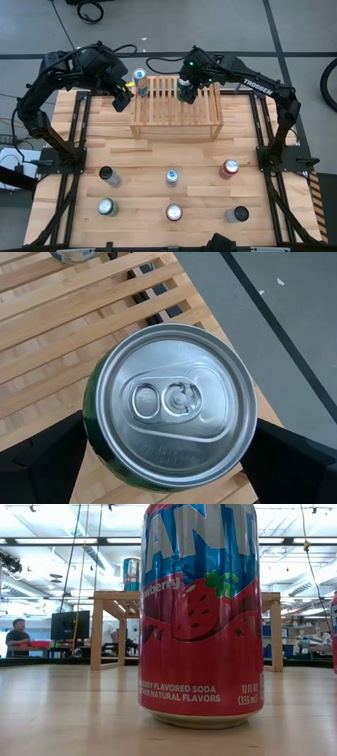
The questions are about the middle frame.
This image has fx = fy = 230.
I want to know the distance between the gripper fingertips and the green can at pixel (171,407).
A) 0.4 inches
B) 1.3 inches
C) 0.7 inches
B
